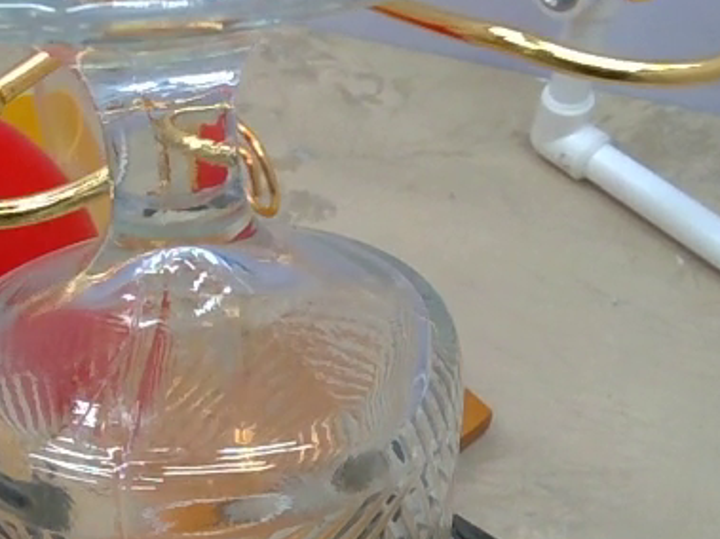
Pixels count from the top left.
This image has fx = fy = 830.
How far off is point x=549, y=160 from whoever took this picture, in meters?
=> 0.595 m
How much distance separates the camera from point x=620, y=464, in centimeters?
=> 45.8 cm
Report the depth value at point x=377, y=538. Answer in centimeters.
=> 9.0 cm
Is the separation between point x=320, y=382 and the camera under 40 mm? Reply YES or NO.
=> NO
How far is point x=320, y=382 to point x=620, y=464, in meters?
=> 0.408 m
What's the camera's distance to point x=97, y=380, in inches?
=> 3.3 in
